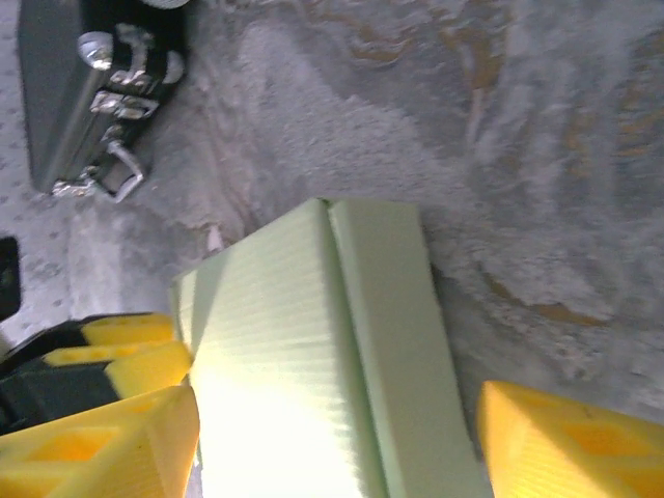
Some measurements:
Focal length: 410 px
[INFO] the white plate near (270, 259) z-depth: No white plate visible.
[INFO] paper box visible: Yes.
